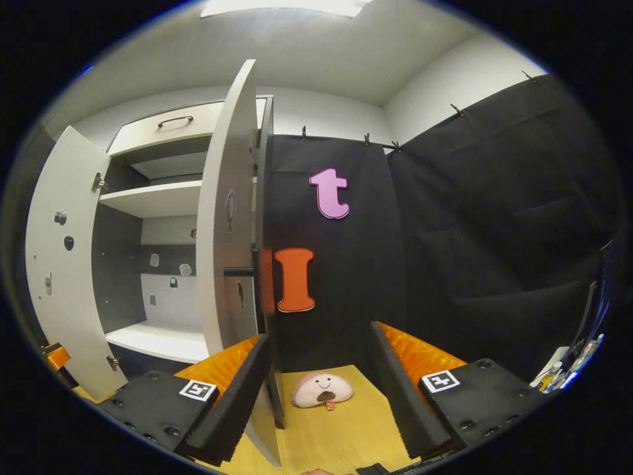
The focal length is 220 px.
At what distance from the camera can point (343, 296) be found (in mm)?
942

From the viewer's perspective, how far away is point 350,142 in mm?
1133

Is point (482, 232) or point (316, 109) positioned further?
point (316, 109)

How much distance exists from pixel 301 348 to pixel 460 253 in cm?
87.7

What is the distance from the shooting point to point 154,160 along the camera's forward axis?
0.499 m

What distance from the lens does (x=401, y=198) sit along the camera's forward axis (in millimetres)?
1083

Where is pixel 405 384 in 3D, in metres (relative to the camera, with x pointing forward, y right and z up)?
(0.066, 0.040, -0.074)

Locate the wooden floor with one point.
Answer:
(345,435)

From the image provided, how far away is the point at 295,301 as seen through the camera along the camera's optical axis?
0.913 meters

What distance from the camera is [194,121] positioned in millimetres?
426

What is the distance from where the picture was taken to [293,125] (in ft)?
5.052

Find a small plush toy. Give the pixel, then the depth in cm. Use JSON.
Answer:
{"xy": [322, 388], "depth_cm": 58.4}

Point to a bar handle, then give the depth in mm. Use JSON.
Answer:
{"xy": [237, 271], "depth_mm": 183}

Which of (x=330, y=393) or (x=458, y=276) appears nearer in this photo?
(x=330, y=393)

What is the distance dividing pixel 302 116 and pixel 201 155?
140.7 centimetres

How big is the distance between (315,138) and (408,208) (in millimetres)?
695

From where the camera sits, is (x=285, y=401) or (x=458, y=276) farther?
(x=458, y=276)

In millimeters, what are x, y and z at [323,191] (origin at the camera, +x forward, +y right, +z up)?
(1018, 35, 257)

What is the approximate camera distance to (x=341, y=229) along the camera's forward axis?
1.000 m

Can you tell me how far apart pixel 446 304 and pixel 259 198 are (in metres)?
0.908
